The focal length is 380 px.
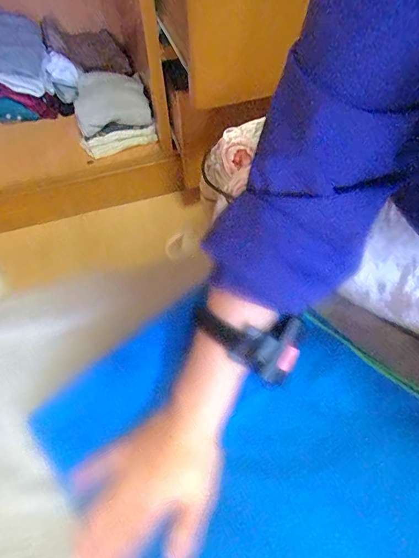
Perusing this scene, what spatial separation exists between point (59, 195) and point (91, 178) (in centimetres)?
9.4

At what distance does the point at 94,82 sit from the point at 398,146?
1025mm

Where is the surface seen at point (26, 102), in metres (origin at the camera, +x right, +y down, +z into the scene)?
(-0.493, -0.477, 1.036)

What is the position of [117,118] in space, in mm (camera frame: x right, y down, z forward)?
(-242, -424, 1012)

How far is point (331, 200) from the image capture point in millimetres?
305

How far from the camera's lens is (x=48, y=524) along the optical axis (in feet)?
1.105

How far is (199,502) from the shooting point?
13.15 inches

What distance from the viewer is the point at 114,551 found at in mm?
323

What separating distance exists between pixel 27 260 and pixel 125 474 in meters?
0.919

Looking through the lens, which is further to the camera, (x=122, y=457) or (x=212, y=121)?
(x=212, y=121)

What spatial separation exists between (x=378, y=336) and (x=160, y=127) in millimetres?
805

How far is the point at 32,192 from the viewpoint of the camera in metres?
0.957

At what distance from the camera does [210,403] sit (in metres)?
0.356

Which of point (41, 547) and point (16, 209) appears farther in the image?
point (16, 209)

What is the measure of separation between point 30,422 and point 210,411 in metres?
0.174

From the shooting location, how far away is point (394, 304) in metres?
0.416

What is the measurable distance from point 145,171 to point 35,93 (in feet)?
1.143

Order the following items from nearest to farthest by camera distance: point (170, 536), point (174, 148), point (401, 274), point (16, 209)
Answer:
point (170, 536) → point (401, 274) → point (16, 209) → point (174, 148)

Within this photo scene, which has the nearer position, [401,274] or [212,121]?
[401,274]

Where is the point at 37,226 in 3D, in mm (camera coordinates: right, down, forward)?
(-464, -141, 1037)

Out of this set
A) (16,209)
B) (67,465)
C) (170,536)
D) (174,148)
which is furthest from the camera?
(174,148)

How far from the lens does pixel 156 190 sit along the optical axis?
110.7cm

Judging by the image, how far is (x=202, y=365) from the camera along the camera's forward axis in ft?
1.193
